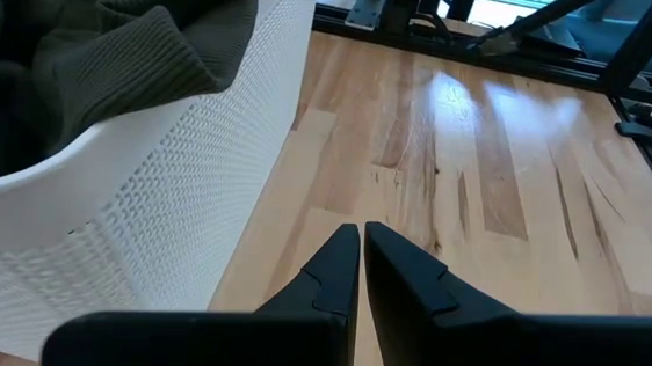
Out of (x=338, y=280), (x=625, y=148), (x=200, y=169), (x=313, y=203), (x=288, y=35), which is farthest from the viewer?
(x=625, y=148)

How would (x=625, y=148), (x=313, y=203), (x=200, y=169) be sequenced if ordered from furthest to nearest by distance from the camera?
1. (x=625, y=148)
2. (x=313, y=203)
3. (x=200, y=169)

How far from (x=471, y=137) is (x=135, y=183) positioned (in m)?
0.448

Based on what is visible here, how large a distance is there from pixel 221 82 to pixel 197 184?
8.9cm

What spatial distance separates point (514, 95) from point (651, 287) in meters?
0.325

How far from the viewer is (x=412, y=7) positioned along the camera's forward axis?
0.601 meters

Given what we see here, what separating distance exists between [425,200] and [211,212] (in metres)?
0.244

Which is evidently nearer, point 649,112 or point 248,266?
point 248,266

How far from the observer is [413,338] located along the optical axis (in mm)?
65

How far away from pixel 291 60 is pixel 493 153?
29.4cm

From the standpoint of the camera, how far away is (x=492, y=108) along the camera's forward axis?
1.784 ft

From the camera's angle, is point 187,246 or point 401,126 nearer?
point 187,246

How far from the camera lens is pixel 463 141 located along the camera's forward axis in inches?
18.84

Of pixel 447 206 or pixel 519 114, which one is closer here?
pixel 447 206

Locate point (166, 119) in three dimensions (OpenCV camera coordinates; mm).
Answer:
(-56, -22, 131)

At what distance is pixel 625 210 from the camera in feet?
1.393

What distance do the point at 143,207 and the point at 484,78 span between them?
0.599m

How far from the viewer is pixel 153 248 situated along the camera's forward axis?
15.7 centimetres

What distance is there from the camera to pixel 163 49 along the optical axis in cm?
9.5

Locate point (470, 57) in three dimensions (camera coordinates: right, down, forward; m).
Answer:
(0.243, -0.212, 0.630)

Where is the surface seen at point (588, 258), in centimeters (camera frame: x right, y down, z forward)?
(25.7, 7.4, 36.9)

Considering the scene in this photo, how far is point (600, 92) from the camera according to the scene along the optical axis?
62.1 cm

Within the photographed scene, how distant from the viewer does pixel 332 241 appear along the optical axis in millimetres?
92
